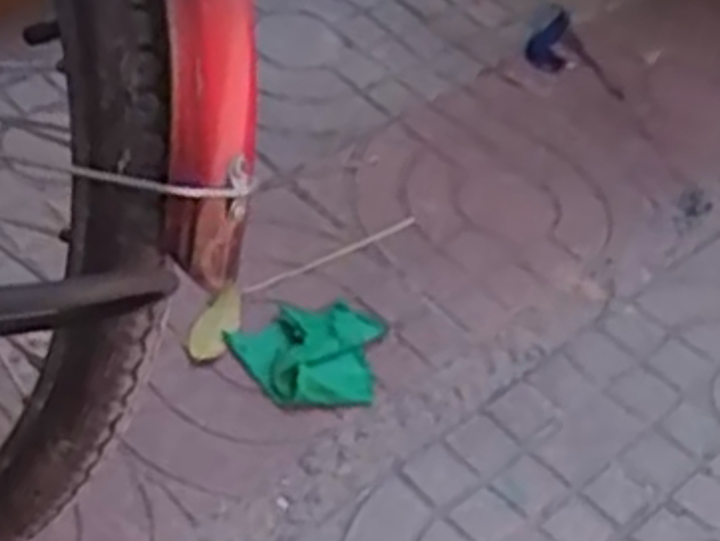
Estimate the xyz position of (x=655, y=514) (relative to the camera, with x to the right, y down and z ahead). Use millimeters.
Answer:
(218, 180, 853)

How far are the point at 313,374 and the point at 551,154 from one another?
34.8 cm

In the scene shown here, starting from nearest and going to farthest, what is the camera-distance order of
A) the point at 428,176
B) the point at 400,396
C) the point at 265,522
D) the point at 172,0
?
the point at 172,0, the point at 265,522, the point at 400,396, the point at 428,176

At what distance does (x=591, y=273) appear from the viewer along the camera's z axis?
1.013m

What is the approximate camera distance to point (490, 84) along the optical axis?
113.5cm

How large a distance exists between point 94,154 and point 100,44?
0.046 metres

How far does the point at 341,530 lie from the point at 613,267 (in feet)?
1.185

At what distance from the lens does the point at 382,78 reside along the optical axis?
1.100 m

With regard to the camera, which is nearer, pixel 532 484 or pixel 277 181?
pixel 532 484

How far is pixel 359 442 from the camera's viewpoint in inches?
33.77

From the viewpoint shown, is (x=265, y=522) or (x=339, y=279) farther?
(x=339, y=279)

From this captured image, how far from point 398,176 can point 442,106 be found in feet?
0.303

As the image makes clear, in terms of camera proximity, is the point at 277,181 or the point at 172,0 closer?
the point at 172,0

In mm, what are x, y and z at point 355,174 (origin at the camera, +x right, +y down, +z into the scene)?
(-5, -86, 1050)

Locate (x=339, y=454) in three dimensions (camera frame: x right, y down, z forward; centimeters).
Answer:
(-1.6, 13.7, 85.1)

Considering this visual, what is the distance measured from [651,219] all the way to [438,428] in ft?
1.041

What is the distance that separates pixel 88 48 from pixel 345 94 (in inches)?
24.56

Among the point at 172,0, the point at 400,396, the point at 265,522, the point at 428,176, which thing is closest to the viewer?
the point at 172,0

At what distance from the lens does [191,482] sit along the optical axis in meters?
0.822

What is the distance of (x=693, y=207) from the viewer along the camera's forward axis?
1.083 metres

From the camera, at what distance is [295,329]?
90.6cm

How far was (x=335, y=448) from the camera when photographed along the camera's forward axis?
2.801 ft

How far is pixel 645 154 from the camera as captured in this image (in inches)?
44.31
